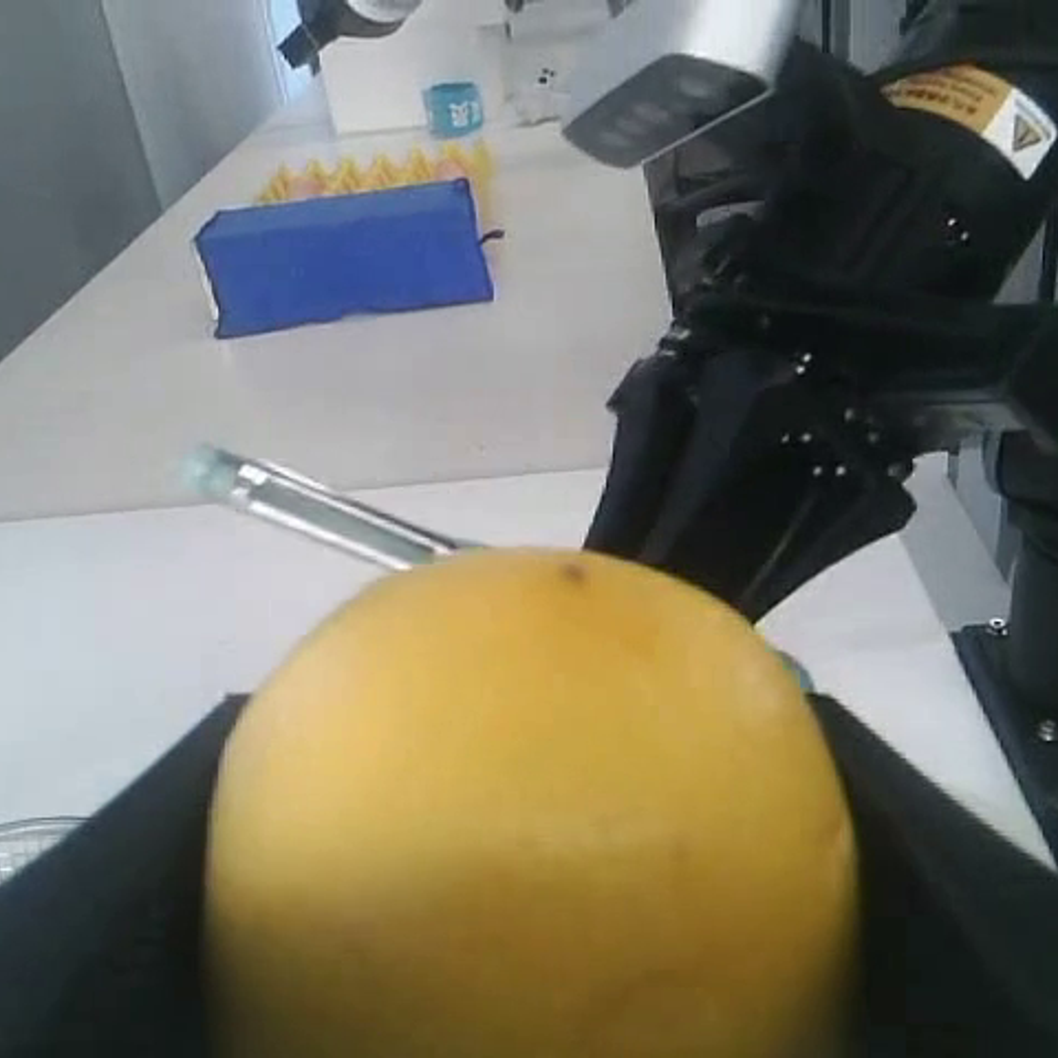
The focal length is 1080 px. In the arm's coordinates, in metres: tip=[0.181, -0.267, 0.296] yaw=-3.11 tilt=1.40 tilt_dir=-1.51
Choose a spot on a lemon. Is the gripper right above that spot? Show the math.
Lemon: at (530, 818)
Where the gripper would land: below the picture
Gap right in the picture ≈ 0.004 m
Gap up in the picture ≈ -0.032 m (as if seen from straight overhead; perspective puts the point's pixel above the landing spot)
Picture right, in the arm's axes = (cos(yaw), sin(yaw)) = (cos(-3.11), sin(-3.11)) = (-1.000, -0.032)
Picture up, in the arm's axes = (-sin(yaw), cos(yaw)) = (0.032, -1.000)
Move = gap right × picture right + gap up × picture up = 0.004 × (-1.000, -0.032) + (-0.032) × (0.032, -1.000) = (-0.005, 0.032) m
New position = tip + move = (0.181, -0.267) + (-0.005, 0.032) = (0.176, -0.235) m
Length of the move = √((-0.005)² + 0.032²) = 0.032 m
Lined up (within 0.02 m)? 0.032 ≥ 0.02, so no
